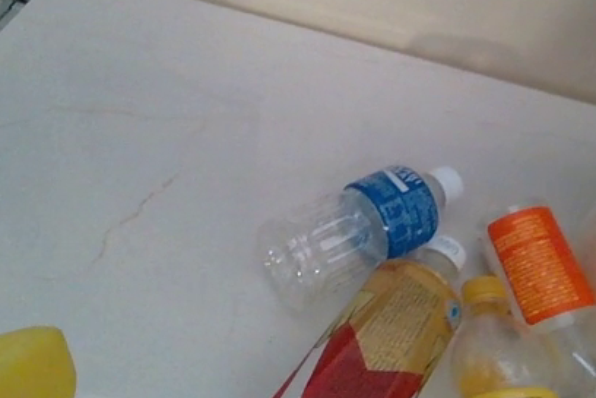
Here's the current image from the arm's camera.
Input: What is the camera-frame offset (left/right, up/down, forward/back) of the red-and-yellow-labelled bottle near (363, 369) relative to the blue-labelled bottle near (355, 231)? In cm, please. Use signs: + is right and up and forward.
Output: [0.3, -6.6, -6.2]
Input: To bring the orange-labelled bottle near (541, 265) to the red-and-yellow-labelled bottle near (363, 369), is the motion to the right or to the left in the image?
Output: left
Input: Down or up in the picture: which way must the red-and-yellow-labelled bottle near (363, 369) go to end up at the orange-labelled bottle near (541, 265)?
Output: up
